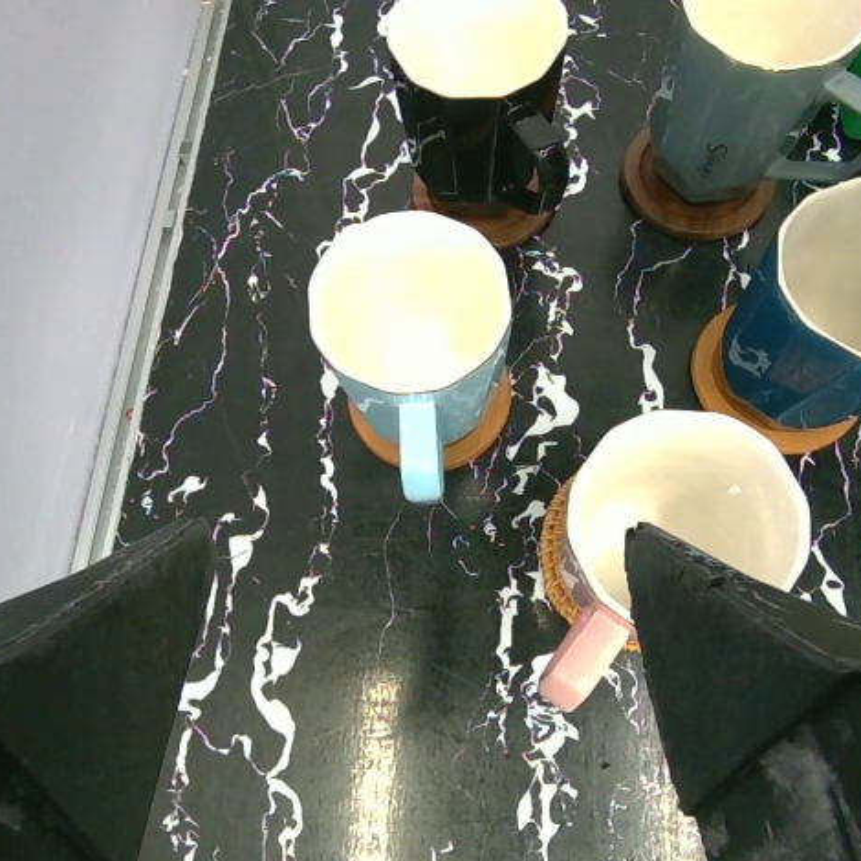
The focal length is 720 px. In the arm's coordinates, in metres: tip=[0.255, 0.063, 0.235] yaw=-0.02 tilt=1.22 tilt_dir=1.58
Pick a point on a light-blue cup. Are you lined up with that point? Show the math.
Light-blue cup: pixel (409, 288)
Going straight down, the gripper lands at: (460, 637)
Error right in the picture ≈ -0.016 m
Error up in the picture ≈ 0.137 m
Picture right, in the arm's axes = (cos(yaw), sin(yaw)) = (cos(-0.02), sin(-0.02)) = (1.000, -0.020)
Picture up, in the arm's axes = (-sin(yaw), cos(yaw)) = (0.020, 1.000)
Move = error right · picture right + error up · picture up = -0.016 · (1.000, -0.020) + 0.137 · (0.020, 1.000) = (-0.013, 0.137) m
New position = tip + move = (0.255, 0.063) + (-0.013, 0.137) = (0.242, 0.200) m
Distance to move = √((-0.013)² + 0.137²) = 0.138 m
Lined up (within 0.02 m)? 0.138 ≥ 0.02, so no
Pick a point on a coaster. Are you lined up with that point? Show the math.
Coaster: pixel (709, 383)
Going straight down, the gripper lands at: (460, 637)
Error right in the picture ≈ 0.136 m
Error up in the picture ≈ 0.131 m
Picture right, in the arm's axes = (cos(yaw), sin(yaw)) = (cos(-0.02), sin(-0.02)) = (1.000, -0.020)
Picture up, in the arm's axes = (-sin(yaw), cos(yaw)) = (0.020, 1.000)
Move = error right · picture right + error up · picture up = 0.136 · (1.000, -0.020) + 0.131 · (0.020, 1.000) = (0.139, 0.128) m
New position = tip + move = (0.255, 0.063) + (0.139, 0.128) = (0.394, 0.191) m
Distance to move = √(0.139² + 0.128²) = 0.189 m
Lined up (within 0.02 m)? 0.189 ≥ 0.02, so no
